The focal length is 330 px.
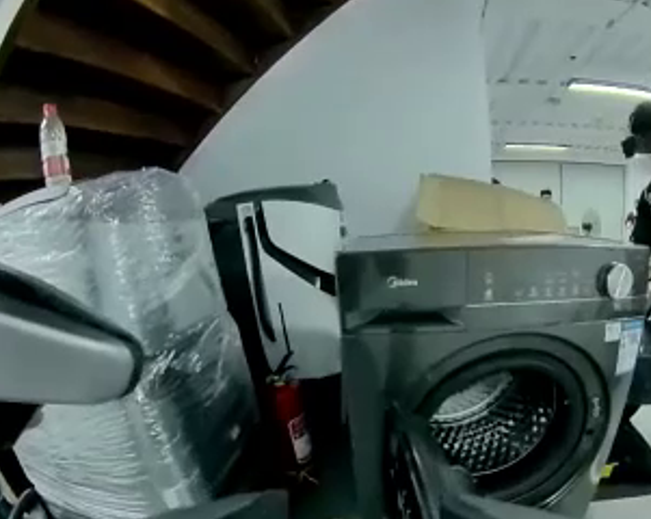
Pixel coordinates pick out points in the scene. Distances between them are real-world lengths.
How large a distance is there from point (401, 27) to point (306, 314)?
159.1 centimetres

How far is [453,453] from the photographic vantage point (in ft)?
2.31

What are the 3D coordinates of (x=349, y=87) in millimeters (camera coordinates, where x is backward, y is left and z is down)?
(-1718, -109, -927)

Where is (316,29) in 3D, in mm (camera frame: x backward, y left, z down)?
(-1688, 73, -1264)

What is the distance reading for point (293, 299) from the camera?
4.432 ft

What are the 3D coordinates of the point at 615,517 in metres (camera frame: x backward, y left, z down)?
(-0.642, -1.016, 0.865)

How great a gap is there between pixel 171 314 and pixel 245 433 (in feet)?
1.54

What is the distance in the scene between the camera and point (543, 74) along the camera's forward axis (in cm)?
321.7

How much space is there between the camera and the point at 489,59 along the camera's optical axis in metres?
3.10

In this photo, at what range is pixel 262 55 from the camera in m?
1.73

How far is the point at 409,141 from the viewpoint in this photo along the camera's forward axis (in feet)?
5.66

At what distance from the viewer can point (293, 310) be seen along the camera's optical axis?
53.26 inches

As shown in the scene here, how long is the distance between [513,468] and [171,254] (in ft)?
3.15

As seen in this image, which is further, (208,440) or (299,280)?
(299,280)

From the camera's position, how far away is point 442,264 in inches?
18.75

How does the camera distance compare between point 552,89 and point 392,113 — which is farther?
point 552,89

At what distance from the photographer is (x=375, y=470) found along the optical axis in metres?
0.54

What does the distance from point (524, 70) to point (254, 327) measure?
157.39 inches

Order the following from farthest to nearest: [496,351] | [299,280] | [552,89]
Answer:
1. [552,89]
2. [299,280]
3. [496,351]

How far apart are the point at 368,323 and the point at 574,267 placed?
13.95 inches

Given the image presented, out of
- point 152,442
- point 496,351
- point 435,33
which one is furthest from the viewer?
point 435,33

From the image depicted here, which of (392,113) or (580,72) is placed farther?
(580,72)

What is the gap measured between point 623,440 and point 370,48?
85.32 inches
